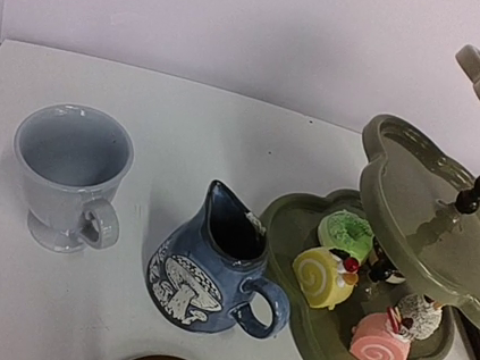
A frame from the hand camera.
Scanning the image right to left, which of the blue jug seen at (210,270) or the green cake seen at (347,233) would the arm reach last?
The blue jug

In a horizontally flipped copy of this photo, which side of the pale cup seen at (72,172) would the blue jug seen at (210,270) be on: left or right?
Left

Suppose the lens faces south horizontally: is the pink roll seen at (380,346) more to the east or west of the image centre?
West

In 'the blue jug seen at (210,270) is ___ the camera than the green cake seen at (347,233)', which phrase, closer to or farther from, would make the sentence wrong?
Farther from

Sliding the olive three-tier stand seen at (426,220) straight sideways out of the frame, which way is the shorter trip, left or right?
Right

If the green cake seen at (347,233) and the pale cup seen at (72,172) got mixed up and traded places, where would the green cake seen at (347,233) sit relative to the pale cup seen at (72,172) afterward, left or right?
Left

